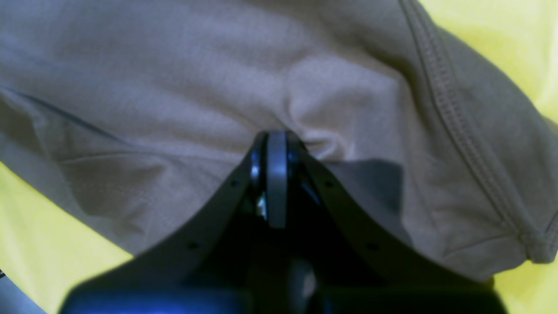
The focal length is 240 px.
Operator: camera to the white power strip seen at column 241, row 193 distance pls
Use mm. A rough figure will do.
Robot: Not visible
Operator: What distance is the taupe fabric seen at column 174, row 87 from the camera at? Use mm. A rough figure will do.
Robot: 105
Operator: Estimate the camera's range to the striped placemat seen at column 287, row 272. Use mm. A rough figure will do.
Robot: Not found
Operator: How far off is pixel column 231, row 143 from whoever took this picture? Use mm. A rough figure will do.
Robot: 108
